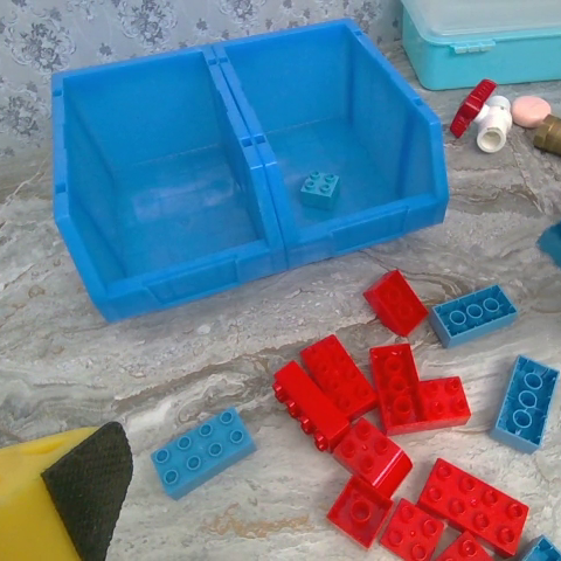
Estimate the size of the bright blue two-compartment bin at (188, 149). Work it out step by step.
Physical size ~ 30.2 cm
Edges: (54, 203), (440, 128)
Size in the image = sqrt((440 - 54)**2 + (203 - 128)**2) = 393 px
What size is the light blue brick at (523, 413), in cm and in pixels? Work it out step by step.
Physical size ~ 6.6 cm
Edges: (512, 447), (541, 365)
Size in the image = sqrt((541 - 512)**2 + (447 - 365)**2) = 87 px
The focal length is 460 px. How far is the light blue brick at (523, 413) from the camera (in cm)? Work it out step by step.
Depth = focal length * physical size / size in the image = 460 * 6.6 / 87 = 34.9 cm
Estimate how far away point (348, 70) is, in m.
0.52
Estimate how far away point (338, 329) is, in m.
0.39
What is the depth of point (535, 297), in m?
0.41
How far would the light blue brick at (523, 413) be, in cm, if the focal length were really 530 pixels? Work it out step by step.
Depth = focal length * physical size / size in the image = 530 * 6.6 / 87 = 40.2 cm
